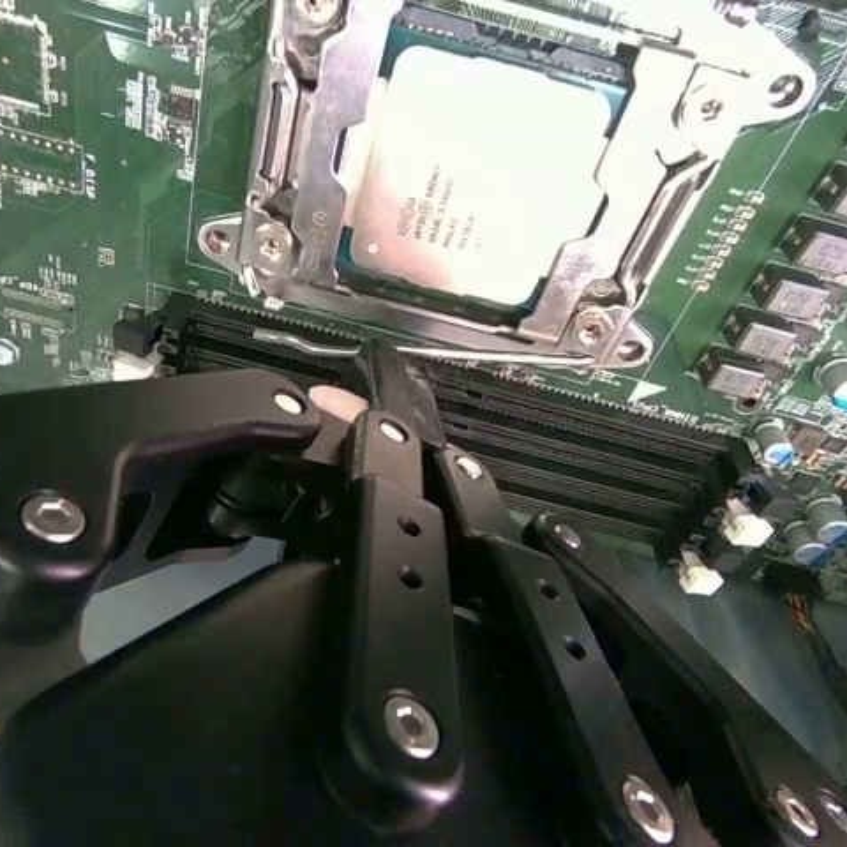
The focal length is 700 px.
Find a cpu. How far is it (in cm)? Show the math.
Location: (482, 168)
Opposite edges: (449, 293), (514, 65)
Size in pixels = √((514 - 449)² + (293 - 65)²) = 237 px
Physical size ≈ 4.4 cm
Depth = focal length × physical size / size in pixels = 700 × 4.4 / 237 = 13.0 cm
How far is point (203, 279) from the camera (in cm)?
16.1
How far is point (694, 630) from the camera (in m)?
0.18
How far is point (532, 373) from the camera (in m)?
0.17
